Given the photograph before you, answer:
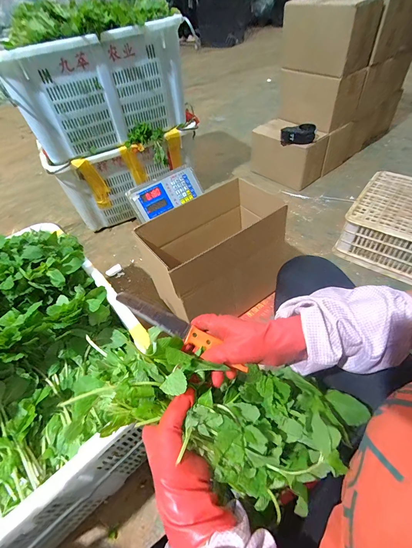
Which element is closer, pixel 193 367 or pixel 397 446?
pixel 397 446

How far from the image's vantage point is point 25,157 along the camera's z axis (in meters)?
1.77

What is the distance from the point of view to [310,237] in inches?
44.65

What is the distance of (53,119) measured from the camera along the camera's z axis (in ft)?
2.99

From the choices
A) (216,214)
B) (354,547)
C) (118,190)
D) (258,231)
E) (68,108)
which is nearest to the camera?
(354,547)

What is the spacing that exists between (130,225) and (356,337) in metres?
1.08

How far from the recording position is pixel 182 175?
83.0 centimetres

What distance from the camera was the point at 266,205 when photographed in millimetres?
724

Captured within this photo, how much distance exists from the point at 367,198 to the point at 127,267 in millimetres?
959

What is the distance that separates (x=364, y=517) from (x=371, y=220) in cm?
91.3

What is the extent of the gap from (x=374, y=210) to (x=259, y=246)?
0.54m

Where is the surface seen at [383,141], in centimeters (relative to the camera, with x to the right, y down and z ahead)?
(98.4, -73.4, 150.1)

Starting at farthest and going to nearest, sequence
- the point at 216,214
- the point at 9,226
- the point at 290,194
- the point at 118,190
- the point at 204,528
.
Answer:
the point at 9,226
the point at 290,194
the point at 118,190
the point at 216,214
the point at 204,528

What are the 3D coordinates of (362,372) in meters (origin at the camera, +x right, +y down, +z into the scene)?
(0.217, 0.136, 0.375)

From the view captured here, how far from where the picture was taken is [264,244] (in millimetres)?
705

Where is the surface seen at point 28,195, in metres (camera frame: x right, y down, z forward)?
(-1.041, -0.462, 1.588)

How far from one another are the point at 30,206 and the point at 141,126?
93.7cm

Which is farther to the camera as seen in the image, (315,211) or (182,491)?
(315,211)

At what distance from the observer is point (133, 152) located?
1.08 meters

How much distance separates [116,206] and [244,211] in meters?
0.67

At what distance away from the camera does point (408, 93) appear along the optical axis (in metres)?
1.75

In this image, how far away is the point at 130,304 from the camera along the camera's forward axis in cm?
36.1

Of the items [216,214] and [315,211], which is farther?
[315,211]
